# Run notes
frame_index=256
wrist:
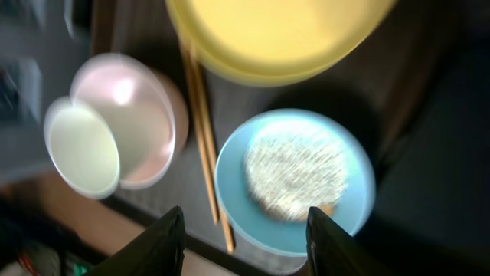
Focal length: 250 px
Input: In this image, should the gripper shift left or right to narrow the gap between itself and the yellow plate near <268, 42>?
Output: right
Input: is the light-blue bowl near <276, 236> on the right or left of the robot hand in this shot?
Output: right
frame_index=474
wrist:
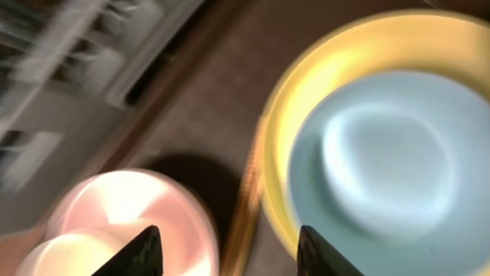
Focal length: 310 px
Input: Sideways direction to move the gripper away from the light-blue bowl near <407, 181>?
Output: left
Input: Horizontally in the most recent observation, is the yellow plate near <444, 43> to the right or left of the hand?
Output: right
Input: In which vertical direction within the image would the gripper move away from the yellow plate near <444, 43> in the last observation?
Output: down
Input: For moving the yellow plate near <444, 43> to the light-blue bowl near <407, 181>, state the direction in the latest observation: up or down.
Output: down
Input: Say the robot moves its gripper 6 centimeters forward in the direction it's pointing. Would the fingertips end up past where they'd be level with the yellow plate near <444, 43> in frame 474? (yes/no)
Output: no
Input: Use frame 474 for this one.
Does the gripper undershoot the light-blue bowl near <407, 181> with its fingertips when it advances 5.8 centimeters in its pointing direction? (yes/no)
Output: yes
